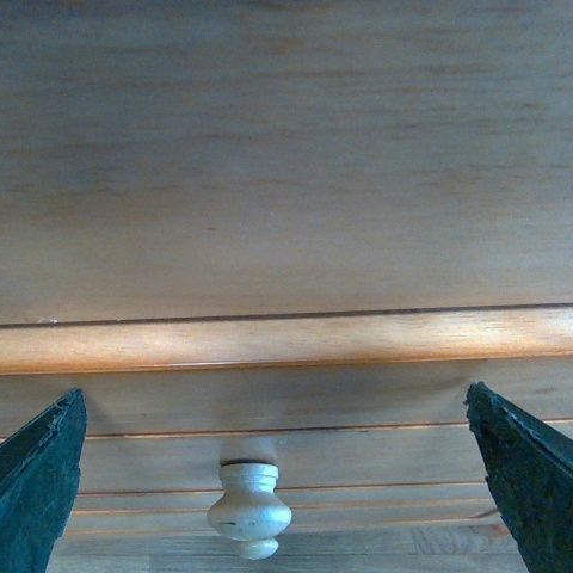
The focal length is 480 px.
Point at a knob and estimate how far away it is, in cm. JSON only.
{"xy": [250, 516], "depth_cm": 13.3}
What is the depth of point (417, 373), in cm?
9.3
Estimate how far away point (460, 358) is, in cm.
9.0
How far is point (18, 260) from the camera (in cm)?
7.2
